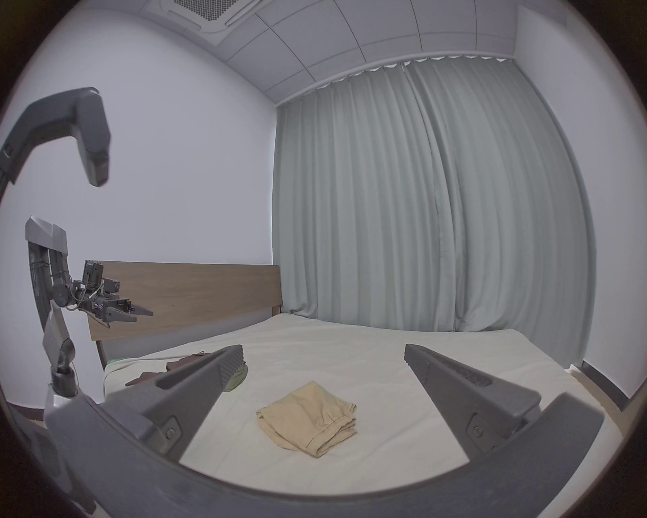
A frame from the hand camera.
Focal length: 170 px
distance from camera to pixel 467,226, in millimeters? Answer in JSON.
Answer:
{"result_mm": 960}
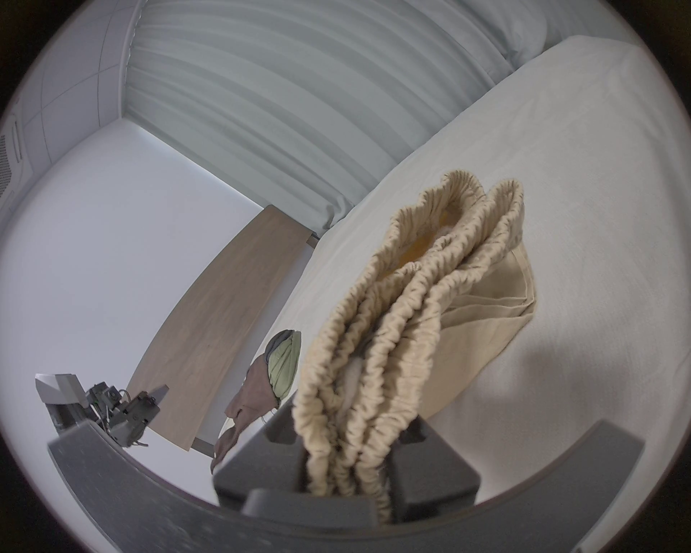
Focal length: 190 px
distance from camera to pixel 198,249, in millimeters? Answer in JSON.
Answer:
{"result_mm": 940}
